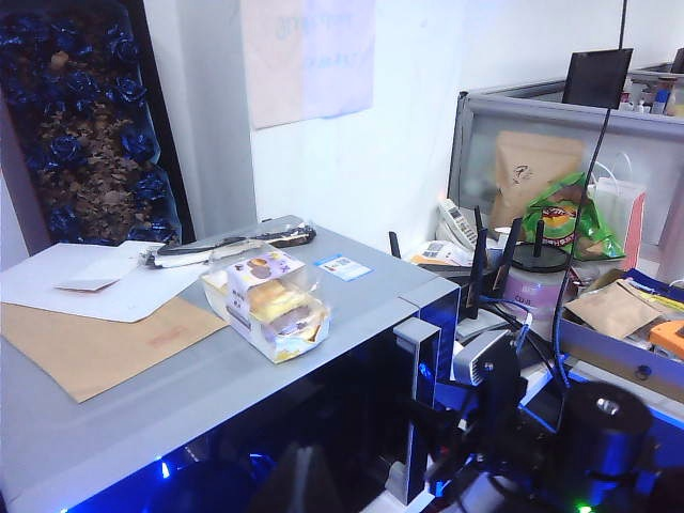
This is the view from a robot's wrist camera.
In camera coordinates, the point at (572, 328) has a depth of 86 cm.
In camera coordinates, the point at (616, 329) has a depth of 84 cm.
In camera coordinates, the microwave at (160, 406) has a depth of 37 cm.
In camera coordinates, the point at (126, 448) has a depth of 33 cm.
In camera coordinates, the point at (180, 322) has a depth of 47 cm.
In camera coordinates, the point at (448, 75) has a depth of 111 cm.
